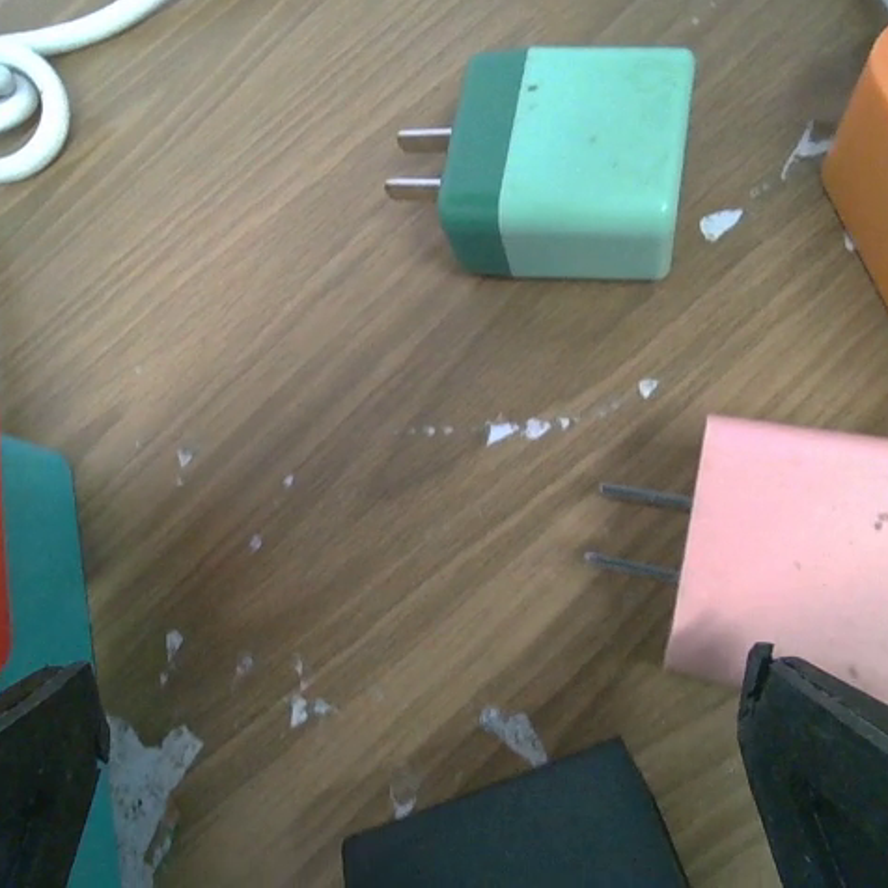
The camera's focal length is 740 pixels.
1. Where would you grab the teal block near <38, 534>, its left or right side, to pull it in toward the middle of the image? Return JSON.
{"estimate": "right"}
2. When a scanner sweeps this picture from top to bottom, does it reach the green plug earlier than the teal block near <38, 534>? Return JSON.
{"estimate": "yes"}
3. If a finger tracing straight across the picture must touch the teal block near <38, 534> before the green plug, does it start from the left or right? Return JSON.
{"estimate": "left"}
